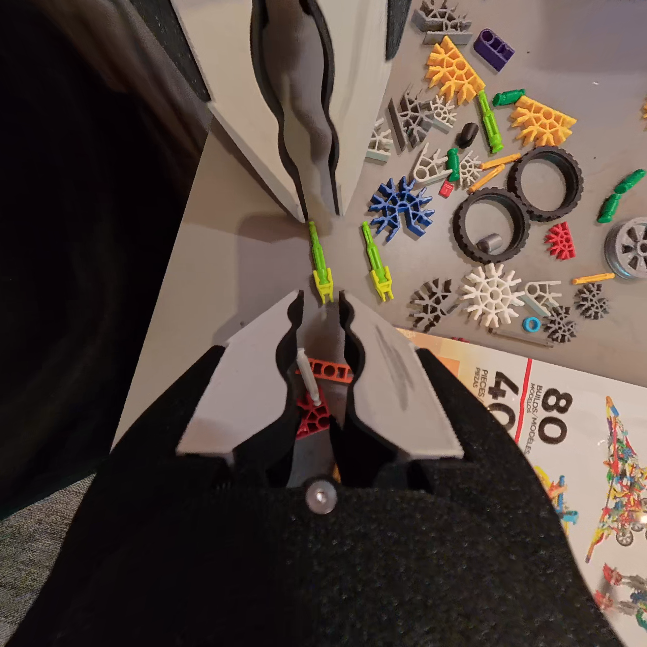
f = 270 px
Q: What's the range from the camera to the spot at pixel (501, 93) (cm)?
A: 16.9 cm
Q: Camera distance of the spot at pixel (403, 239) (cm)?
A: 16.4 cm
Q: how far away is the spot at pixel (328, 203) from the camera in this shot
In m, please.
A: 0.161 m
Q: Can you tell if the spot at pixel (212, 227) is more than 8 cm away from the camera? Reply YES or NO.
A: YES
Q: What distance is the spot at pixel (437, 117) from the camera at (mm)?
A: 166 mm
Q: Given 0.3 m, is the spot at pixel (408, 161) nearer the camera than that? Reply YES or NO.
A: YES
